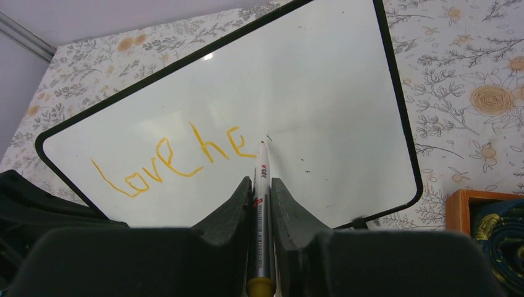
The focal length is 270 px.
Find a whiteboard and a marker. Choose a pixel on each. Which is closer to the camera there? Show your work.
Whiteboard: pixel (291, 86), depth ≈ 19.9 cm
Marker: pixel (261, 284), depth ≈ 8.3 cm
Comparison: 8.3 < 19.9
Closer to the camera: marker
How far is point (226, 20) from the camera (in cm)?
49.8
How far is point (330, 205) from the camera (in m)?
0.26
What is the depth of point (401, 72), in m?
0.35
